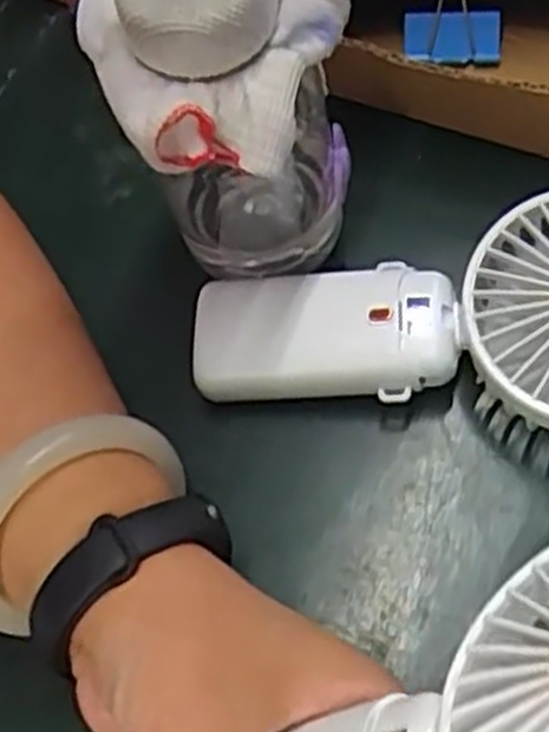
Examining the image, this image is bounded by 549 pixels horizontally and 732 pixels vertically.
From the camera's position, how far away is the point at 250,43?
0.255 m

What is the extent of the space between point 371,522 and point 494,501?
0.044m

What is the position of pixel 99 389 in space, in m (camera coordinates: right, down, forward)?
(-0.057, 0.007, 0.323)

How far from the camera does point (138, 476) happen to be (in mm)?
304

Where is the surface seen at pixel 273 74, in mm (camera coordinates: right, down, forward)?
(0, -82, 261)

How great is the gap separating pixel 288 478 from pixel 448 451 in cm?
5.9

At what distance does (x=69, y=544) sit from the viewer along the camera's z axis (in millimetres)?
287

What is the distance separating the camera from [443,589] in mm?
329

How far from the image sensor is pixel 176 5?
0.244 meters

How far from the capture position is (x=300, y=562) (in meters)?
0.339

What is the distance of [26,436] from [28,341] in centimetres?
3.1

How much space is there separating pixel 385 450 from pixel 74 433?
11.3 centimetres

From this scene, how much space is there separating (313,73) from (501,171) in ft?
0.352

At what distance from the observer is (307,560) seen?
339mm

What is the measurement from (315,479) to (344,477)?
10 mm

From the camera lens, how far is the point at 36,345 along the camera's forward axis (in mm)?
312

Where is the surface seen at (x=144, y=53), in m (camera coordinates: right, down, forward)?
(-0.036, -0.086, 0.257)

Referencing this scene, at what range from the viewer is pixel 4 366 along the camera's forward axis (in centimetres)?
30.5
